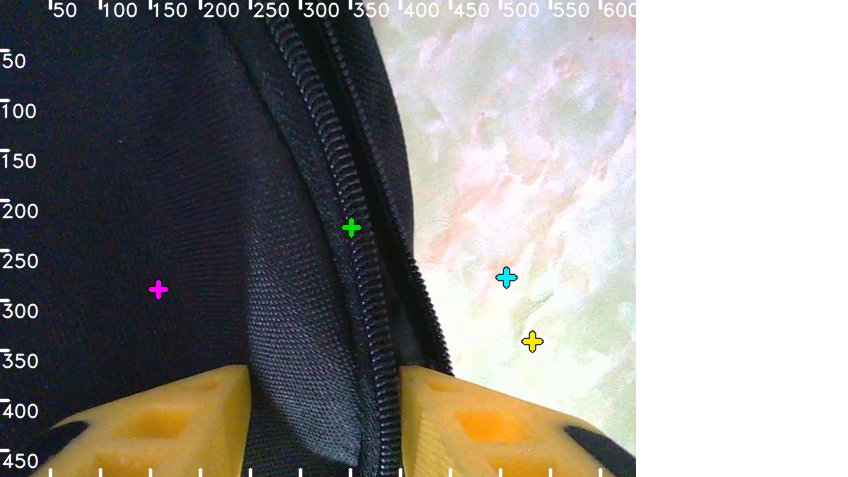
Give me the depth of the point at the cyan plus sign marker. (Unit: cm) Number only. 16.9
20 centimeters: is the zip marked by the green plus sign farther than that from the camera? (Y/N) N.
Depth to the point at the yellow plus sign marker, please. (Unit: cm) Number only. 17.9
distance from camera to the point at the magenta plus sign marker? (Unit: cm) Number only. 10.6
